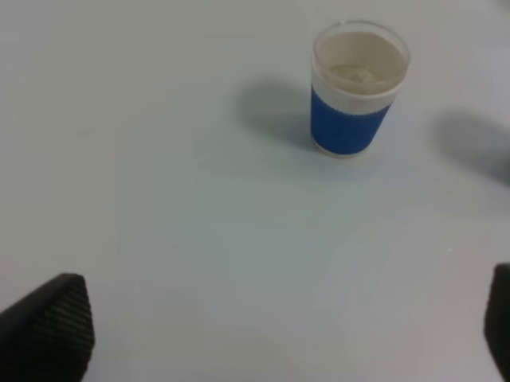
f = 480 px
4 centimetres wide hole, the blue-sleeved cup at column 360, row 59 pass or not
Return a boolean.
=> false
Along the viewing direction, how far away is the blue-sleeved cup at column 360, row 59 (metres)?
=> 0.358 metres
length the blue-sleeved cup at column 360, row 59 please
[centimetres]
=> 10.4 centimetres
